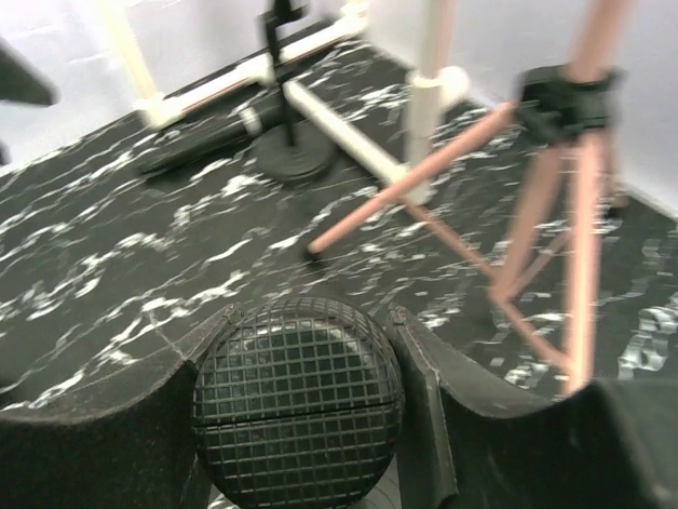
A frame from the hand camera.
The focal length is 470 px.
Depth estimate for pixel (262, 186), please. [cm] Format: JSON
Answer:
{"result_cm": 61.4}
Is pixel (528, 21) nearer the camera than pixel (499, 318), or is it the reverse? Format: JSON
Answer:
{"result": "pixel (499, 318)"}
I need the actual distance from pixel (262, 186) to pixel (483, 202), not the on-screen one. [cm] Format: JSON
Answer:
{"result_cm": 28.0}
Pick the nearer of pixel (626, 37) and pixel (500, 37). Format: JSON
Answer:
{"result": "pixel (626, 37)"}
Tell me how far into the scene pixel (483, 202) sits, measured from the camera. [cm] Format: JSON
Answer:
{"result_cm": 57.0}
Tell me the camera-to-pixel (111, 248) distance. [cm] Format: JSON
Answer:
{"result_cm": 57.0}
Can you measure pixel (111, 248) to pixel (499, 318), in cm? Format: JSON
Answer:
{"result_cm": 45.7}
